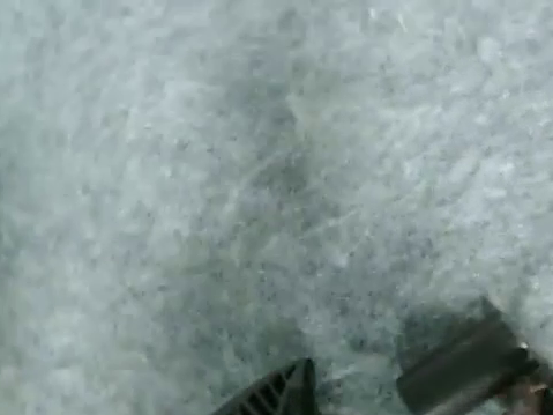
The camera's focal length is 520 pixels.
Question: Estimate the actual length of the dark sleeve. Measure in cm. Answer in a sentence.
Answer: The maximum extent of the dark sleeve is roughly 3.2 centimetres.

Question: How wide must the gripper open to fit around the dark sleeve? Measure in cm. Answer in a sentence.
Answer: For the dark sleeve, the width is 1.7 centimetres.

